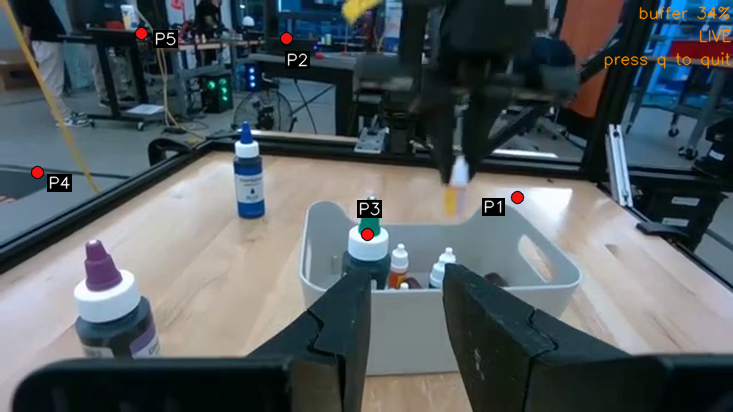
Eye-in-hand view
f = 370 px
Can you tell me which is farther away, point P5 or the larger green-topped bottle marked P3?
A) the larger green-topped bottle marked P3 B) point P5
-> B
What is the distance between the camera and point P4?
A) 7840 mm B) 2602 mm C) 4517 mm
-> B
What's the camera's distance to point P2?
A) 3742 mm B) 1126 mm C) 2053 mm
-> B
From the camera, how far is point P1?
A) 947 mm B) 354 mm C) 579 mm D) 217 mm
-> C
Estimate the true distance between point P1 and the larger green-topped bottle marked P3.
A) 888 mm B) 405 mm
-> B
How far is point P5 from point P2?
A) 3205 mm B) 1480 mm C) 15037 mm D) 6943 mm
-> A
